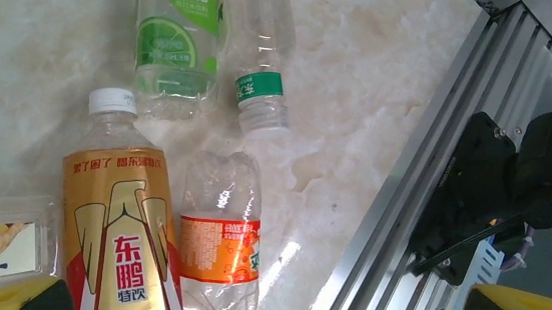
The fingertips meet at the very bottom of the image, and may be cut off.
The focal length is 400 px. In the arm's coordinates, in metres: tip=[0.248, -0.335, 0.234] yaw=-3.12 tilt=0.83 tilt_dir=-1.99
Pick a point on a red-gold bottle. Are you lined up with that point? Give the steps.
Red-gold bottle: pixel (120, 283)
Going straight down, the gripper lands at: (156, 280)
Offset right in the picture ≈ -0.019 m
Offset up in the picture ≈ -0.002 m
Picture right, in the arm's axes = (cos(yaw), sin(yaw)) = (cos(-3.12), sin(-3.12)) = (-1.000, -0.022)
Picture up, in the arm's axes = (-sin(yaw), cos(yaw)) = (0.022, -1.000)
Move = offset right × picture right + offset up × picture up = -0.019 × (-1.000, -0.022) + (-0.002) × (0.022, -1.000) = (0.019, 0.002) m
Goal = tip + move = (0.248, -0.335) + (0.019, 0.002) = (0.267, -0.333) m
Length of the move = √(0.019² + 0.002²) = 0.019 m
Lined up (within 0.02 m)? 0.019 < 0.02, so yes
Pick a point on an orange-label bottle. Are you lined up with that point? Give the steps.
Orange-label bottle: pixel (220, 259)
Going straight down, the gripper lands at: (156, 280)
Offset right in the picture ≈ 0.042 m
Offset up in the picture ≈ 0.013 m
Picture right, in the arm's axes = (cos(yaw), sin(yaw)) = (cos(-3.12), sin(-3.12)) = (-1.000, -0.022)
Picture up, in the arm's axes = (-sin(yaw), cos(yaw)) = (0.022, -1.000)
Move = offset right × picture right + offset up × picture up = 0.042 × (-1.000, -0.022) + 0.013 × (0.022, -1.000) = (-0.042, -0.014) m
Goal = tip + move = (0.248, -0.335) + (-0.042, -0.014) = (0.206, -0.349) m
Length of the move = √((-0.042)² + (-0.014)²) = 0.044 m
Lined up (within 0.02 m)? 0.044 ≥ 0.02, so no
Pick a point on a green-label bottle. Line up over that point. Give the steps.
Green-label bottle: pixel (180, 24)
Going straight down, the gripper lands at: (156, 280)
Offset right in the picture ≈ 0.004 m
Offset up in the picture ≈ 0.171 m
Picture right, in the arm's axes = (cos(yaw), sin(yaw)) = (cos(-3.12), sin(-3.12)) = (-1.000, -0.022)
Picture up, in the arm's axes = (-sin(yaw), cos(yaw)) = (0.022, -1.000)
Move = offset right × picture right + offset up × picture up = 0.004 × (-1.000, -0.022) + 0.171 × (0.022, -1.000) = (0.000, -0.171) m
Goal = tip + move = (0.248, -0.335) + (0.000, -0.171) = (0.248, -0.506) m
Length of the move = √(0.000² + (-0.171)²) = 0.171 m
Lined up to begin with (within 0.02 m)? 0.171 ≥ 0.02, so no
